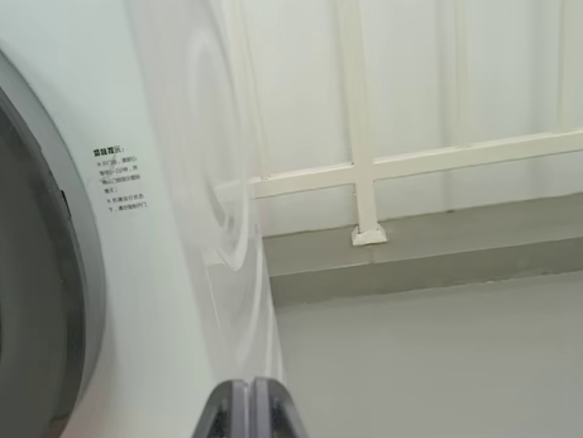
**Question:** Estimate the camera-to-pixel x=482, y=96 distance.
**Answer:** 127.4 centimetres

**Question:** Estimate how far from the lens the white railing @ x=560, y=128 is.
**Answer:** 127.5 centimetres

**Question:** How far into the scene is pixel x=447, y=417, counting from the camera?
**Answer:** 84.5 centimetres

